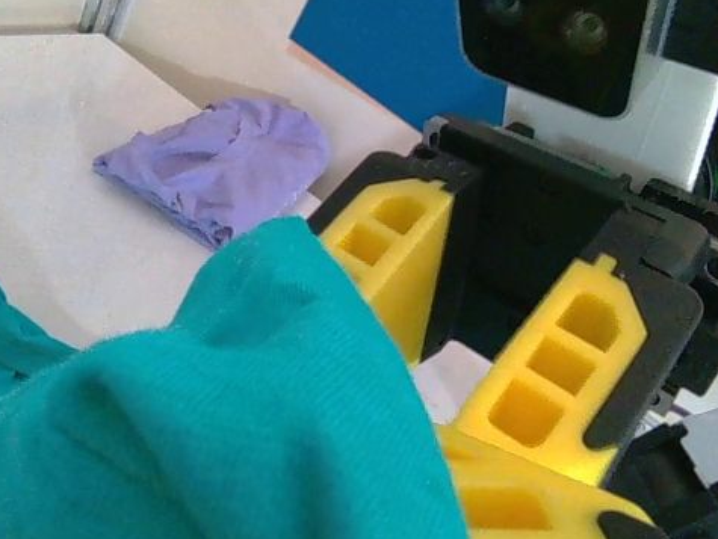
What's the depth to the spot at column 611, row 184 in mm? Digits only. 133
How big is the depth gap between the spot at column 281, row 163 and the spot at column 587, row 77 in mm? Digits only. 517
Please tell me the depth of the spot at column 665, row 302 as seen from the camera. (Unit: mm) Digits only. 110
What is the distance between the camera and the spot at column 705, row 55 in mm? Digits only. 103
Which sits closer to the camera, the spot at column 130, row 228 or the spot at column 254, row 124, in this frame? spot at column 130, row 228
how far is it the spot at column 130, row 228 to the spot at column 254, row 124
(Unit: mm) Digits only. 224
